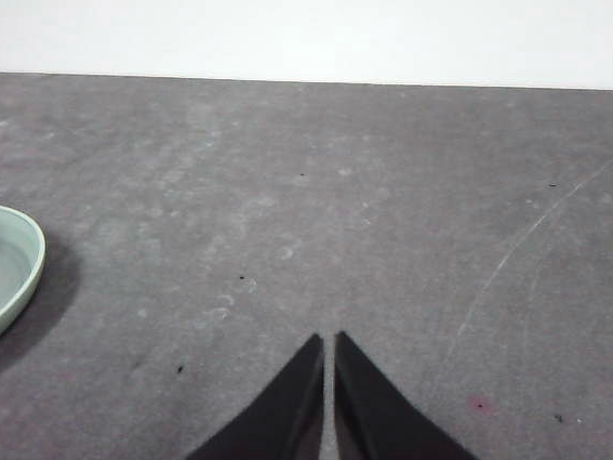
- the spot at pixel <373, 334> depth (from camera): 286 millimeters
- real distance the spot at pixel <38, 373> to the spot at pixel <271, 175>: 257 millimeters
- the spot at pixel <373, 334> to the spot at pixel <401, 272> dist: 65 millimeters
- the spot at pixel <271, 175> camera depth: 462 millimeters
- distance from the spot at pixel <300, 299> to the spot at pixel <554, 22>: 535 millimeters
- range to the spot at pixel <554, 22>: 612 millimeters
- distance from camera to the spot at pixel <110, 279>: 335 millimeters
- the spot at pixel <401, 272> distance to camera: 335 millimeters
